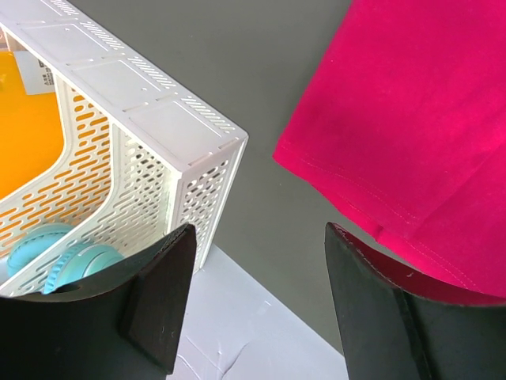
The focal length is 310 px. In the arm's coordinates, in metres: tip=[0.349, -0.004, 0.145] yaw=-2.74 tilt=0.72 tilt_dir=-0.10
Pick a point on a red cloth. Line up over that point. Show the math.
Red cloth: at (396, 131)
Spot straight below the gripper: (356, 150)
Offset right in the picture ≈ 0.024 m
Offset up in the picture ≈ 0.020 m
Picture right, in the arm's axes = (cos(yaw), sin(yaw)) = (cos(-2.74), sin(-2.74)) = (-0.920, -0.391)
Picture up, in the arm's axes = (-sin(yaw), cos(yaw)) = (0.391, -0.920)
Move = offset right * picture right + offset up * picture up = 0.024 * (-0.920, -0.391) + 0.020 * (0.391, -0.920) = (-0.014, -0.028) m
Goal = tip + move = (0.349, -0.004) + (-0.014, -0.028) = (0.335, -0.032) m
Length of the move = sqrt((-0.014)^2 + (-0.028)^2) = 0.031 m
Lined up to begin with (within 0.02 m)? 0.031 >= 0.02, so no
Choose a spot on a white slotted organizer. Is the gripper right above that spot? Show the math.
White slotted organizer: at (146, 165)
Spot straight below the gripper: (356, 150)
Offset right in the picture ≈ -0.214 m
Offset up in the picture ≈ -0.058 m
Picture right, in the arm's axes = (cos(yaw), sin(yaw)) = (cos(-2.74), sin(-2.74)) = (-0.920, -0.391)
Picture up, in the arm's axes = (-sin(yaw), cos(yaw)) = (0.391, -0.920)
Move = offset right * picture right + offset up * picture up = -0.214 * (-0.920, -0.391) + (-0.058) * (0.391, -0.920) = (0.174, 0.137) m
Goal = tip + move = (0.349, -0.004) + (0.174, 0.137) = (0.523, 0.133) m
Length of the move = sqrt(0.174^2 + 0.137^2) = 0.221 m
Lined up (within 0.02 m)? 0.221 >= 0.02, so no
